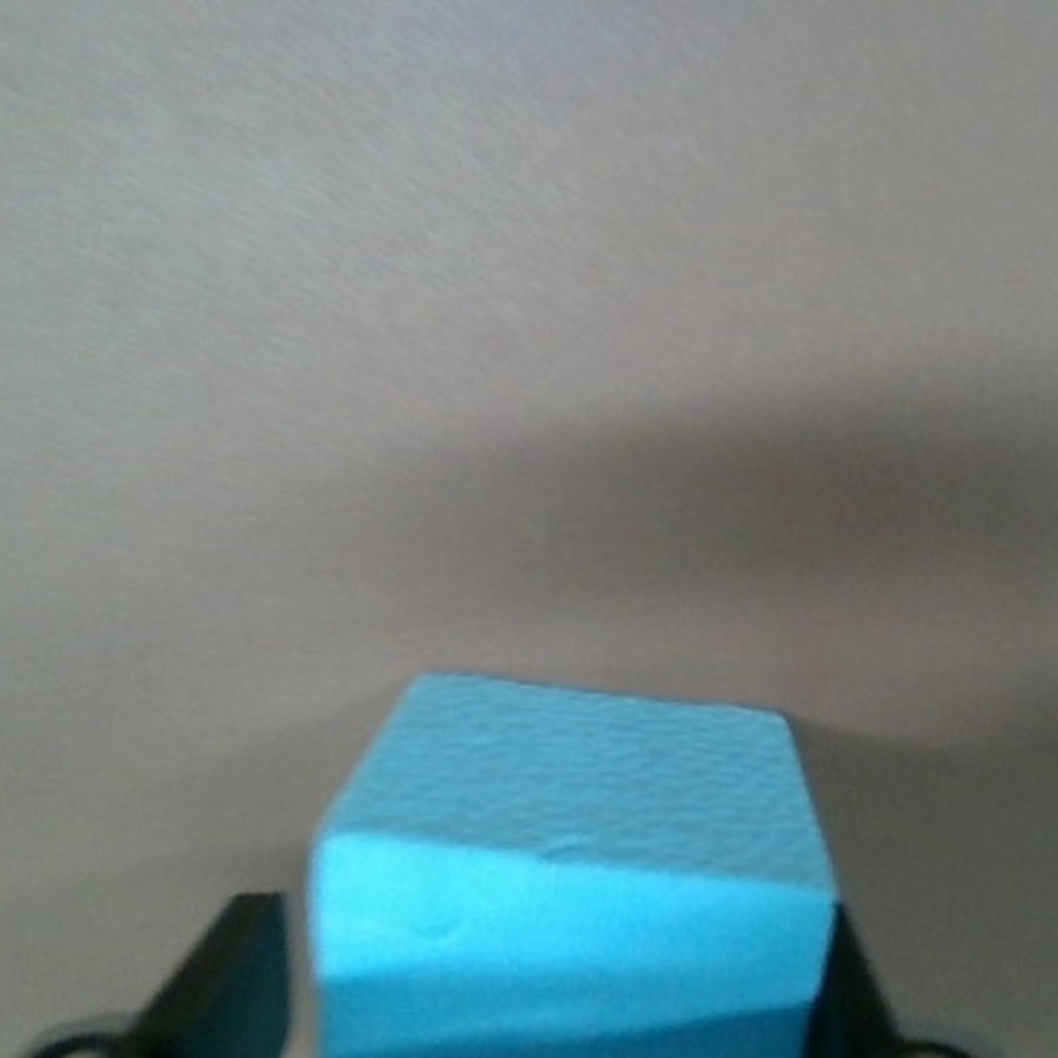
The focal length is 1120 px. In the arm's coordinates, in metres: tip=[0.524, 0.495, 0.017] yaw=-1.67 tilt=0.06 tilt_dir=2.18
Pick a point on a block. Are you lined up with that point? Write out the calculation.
Block: at (570, 888)
Going straight down, the gripper lands at: (546, 946)
Error right in the picture: about 0.007 m
Error up in the picture: about 0.024 m
Picture right, in the arm's axes = (cos(yaw), sin(yaw)) = (cos(-1.67), sin(-1.67)) = (-0.099, -0.995)
Picture up, in the arm's axes = (-sin(yaw), cos(yaw)) = (0.995, -0.099)
Move = error right * picture right + error up * picture up = 0.007 * (-0.099, -0.995) + 0.024 * (0.995, -0.099) = (0.023, -0.009) m
Target = tip + move = (0.524, 0.495) + (0.023, -0.009) = (0.547, 0.486) m
Length of the move = sqrt(0.023^2 + (-0.009)^2) = 0.025 m
Lined up (within 0.02 m)? 0.025 >= 0.02, so no
